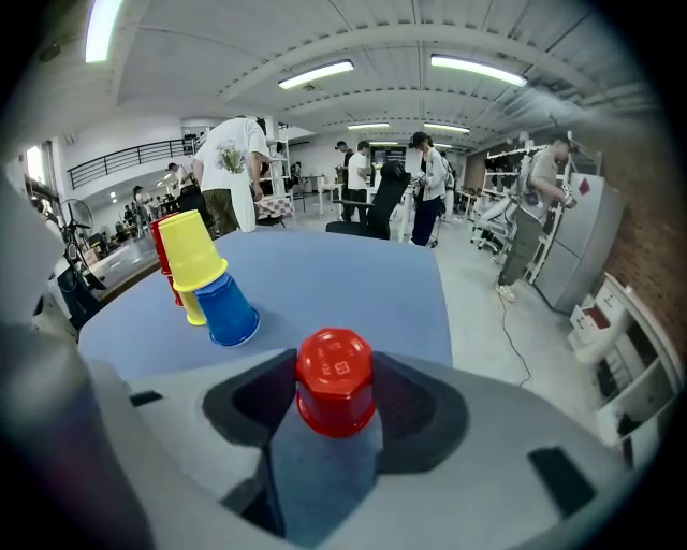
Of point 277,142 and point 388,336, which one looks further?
point 277,142

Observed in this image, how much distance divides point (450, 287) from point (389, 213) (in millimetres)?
1000

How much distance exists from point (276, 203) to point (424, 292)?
2.336m

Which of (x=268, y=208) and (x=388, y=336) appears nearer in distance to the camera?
(x=388, y=336)

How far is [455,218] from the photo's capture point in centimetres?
395.7

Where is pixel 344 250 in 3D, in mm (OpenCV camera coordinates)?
(24, -58, 395)

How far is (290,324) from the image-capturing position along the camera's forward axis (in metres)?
0.208

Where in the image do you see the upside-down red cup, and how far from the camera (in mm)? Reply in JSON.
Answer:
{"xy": [334, 378], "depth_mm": 85}

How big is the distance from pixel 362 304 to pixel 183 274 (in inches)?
9.17

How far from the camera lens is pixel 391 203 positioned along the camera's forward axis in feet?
4.163

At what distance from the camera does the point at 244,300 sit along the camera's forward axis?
193mm

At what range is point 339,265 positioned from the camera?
0.335 meters

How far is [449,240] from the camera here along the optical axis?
8.333 ft

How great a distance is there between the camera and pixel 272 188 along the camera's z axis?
3.531 metres

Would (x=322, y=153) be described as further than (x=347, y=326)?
Yes

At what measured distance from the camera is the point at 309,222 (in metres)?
3.453

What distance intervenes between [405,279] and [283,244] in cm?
33.1

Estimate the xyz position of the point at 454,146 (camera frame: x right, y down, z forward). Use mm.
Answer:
(4256, -4525, 4045)
